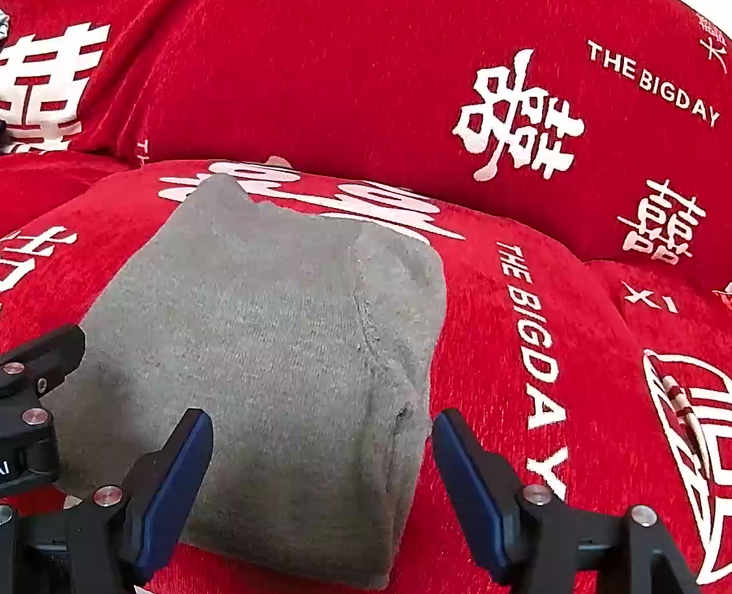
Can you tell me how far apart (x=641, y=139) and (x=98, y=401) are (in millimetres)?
752

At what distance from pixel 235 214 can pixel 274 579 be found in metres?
0.257

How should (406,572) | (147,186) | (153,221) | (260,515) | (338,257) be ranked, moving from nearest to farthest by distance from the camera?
(260,515) → (406,572) → (338,257) → (153,221) → (147,186)

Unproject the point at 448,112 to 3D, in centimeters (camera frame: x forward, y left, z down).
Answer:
(50.6, -11.9, -25.4)

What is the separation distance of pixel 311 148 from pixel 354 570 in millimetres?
538

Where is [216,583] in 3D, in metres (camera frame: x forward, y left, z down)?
(0.175, 0.081, 0.166)

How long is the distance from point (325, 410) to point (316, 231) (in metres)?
0.163

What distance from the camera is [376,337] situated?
21.7cm

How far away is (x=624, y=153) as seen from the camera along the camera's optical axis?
0.520 meters

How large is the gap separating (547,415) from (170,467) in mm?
248

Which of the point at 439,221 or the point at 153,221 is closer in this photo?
the point at 153,221

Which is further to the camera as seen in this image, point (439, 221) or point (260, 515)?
point (439, 221)

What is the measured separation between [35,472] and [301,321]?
161 millimetres

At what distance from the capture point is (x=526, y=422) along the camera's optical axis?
0.245 metres

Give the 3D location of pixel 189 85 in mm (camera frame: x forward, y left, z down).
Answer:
(513, 263, -333)

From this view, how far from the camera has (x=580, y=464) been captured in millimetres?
226

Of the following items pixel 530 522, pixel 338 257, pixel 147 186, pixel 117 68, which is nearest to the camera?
pixel 530 522

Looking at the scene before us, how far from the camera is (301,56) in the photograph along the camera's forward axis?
0.488m

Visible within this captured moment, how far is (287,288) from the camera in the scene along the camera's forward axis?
0.238 meters

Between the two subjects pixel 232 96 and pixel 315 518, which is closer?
pixel 315 518

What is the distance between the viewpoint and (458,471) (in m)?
0.097

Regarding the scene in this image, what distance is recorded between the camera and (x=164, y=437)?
0.154 metres

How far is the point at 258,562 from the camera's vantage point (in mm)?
145
